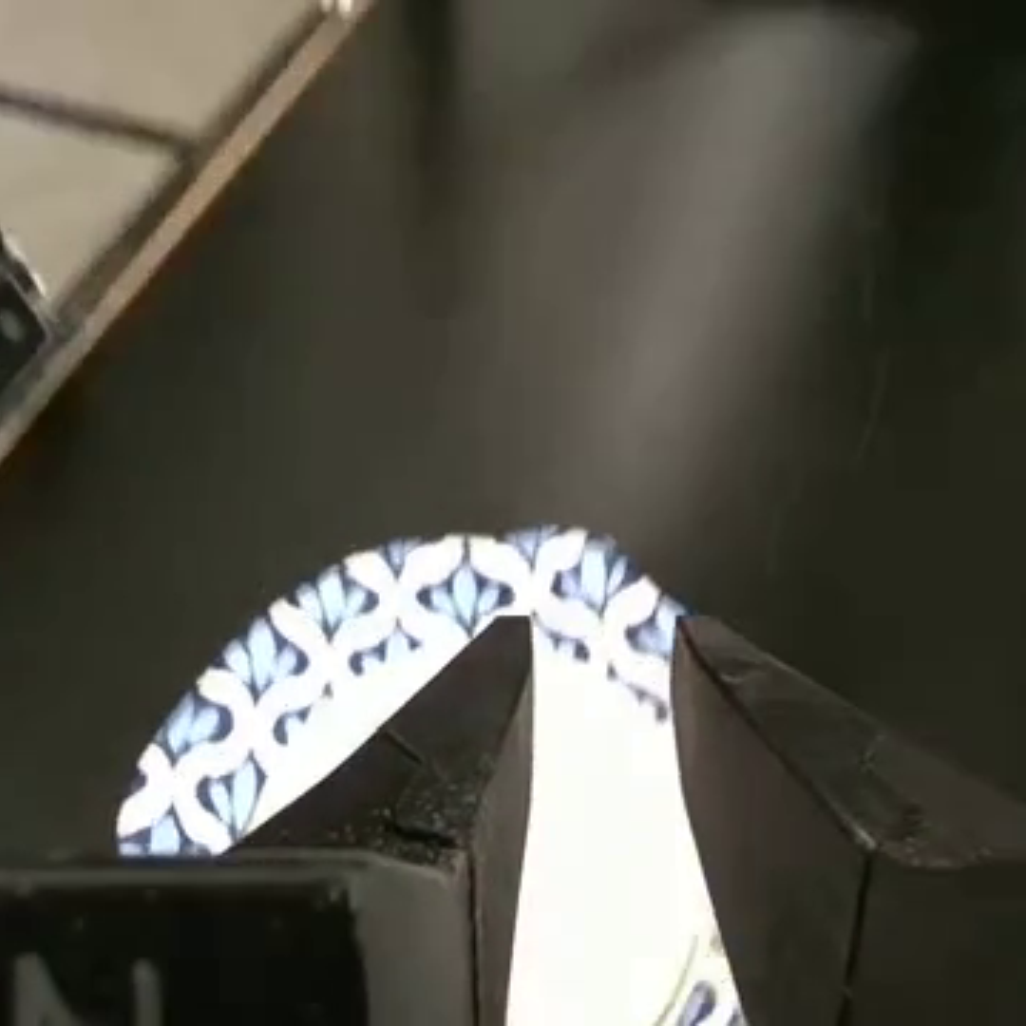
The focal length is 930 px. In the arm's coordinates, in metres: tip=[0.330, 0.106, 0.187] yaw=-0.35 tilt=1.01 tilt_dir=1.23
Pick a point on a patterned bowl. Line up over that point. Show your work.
Patterned bowl: pixel (351, 642)
Where the gripper would land: (586, 977)
Gap right in the picture ≈ -0.069 m
Gap up in the picture ≈ 0.088 m
Picture right, in the arm's axes = (cos(yaw), sin(yaw)) = (cos(-0.35), sin(-0.35)) = (0.939, -0.343)
Picture up, in the arm's axes = (-sin(yaw), cos(yaw)) = (0.343, 0.939)
Move = gap right × picture right + gap up × picture up = -0.069 × (0.939, -0.343) + 0.088 × (0.343, 0.939) = (-0.035, 0.106) m
Target = tip + move = (0.330, 0.106) + (-0.035, 0.106) = (0.295, 0.212) m
Length of the move = √((-0.035)² + 0.106²) = 0.112 m
Already lined up (within 0.02 m)? 0.112 ≥ 0.02, so no
